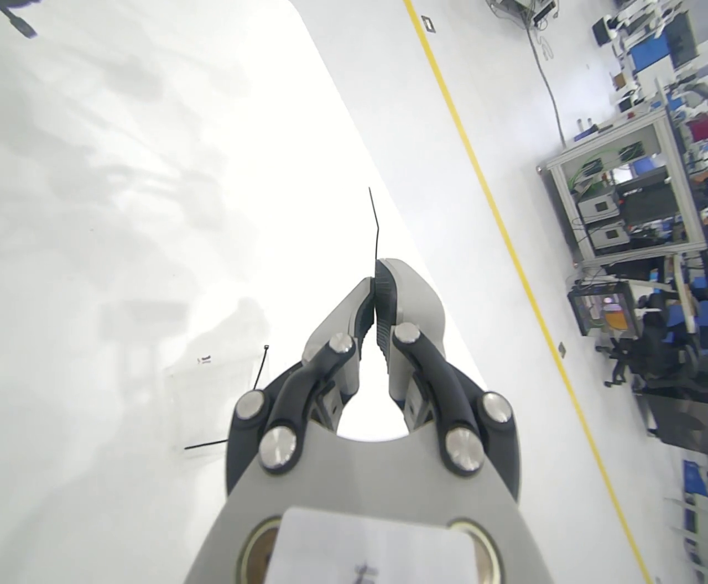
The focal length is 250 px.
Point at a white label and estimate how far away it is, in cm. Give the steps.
Location: (318, 546)
Edges: (275, 545), (473, 545)
Apparent span = 473 - 275 = 198 px
True span ≈ 3.5 cm
Depth = focal length * true span / apparent span = 250 * 3.5 / 198 = 4.4 cm
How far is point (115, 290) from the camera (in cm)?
25.0
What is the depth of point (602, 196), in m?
2.378
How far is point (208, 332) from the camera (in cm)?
28.7
